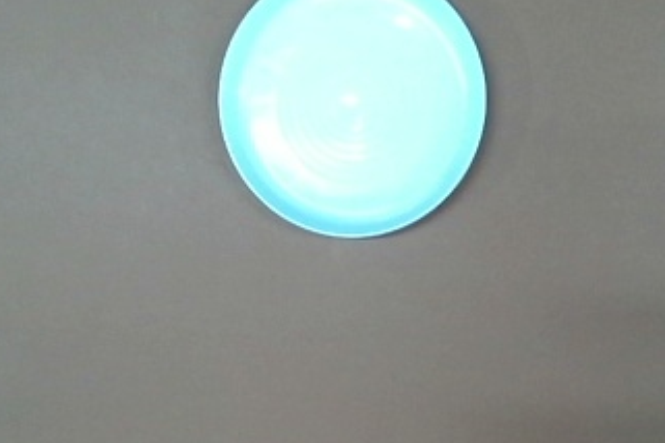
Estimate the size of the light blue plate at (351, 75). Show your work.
Physical span ≈ 18.6 cm
Edges: (257, 195), (449, 3)
Span in the image = sqrt((449 - 257)^2 + (195 - 3)^2) = 272 px
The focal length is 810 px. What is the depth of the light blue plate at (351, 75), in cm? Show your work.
Depth = focal length * physical span / span in the image = 810 * 18.6 / 272 = 55.4 cm
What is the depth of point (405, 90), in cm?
55.9
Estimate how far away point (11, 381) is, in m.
0.615
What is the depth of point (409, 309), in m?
0.590
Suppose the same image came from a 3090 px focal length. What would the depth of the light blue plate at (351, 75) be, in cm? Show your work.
Depth = focal length * physical span / span in the image = 3090 * 18.6 / 272 = 211.3 cm
